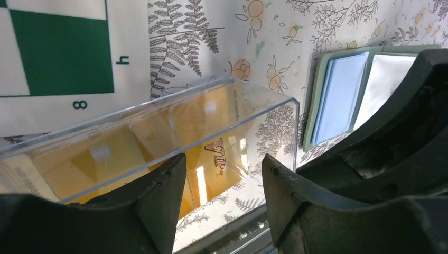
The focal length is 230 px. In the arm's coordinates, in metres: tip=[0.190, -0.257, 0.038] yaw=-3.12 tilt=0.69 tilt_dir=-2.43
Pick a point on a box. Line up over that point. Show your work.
Box: pixel (67, 166)
Going straight down, the gripper lands at: (210, 148)
Offset right in the picture ~ -0.082 m
Offset up in the picture ~ 0.016 m (as if seen from straight overhead; perspective puts the point's pixel below the landing spot)
Picture right, in the arm's axes = (cos(yaw), sin(yaw)) = (cos(-3.12), sin(-3.12)) = (-1.000, -0.022)
Picture up, in the arm's axes = (-sin(yaw), cos(yaw)) = (0.022, -1.000)
Move = offset right * picture right + offset up * picture up = -0.082 * (-1.000, -0.022) + 0.016 * (0.022, -1.000) = (0.082, -0.014) m
Target = tip + move = (0.190, -0.257) + (0.082, -0.014) = (0.272, -0.271) m
Distance to move = sqrt(0.082**2 + (-0.014)**2) = 0.083 m
Lined up already (within 0.02 m)? 0.083 >= 0.02, so no
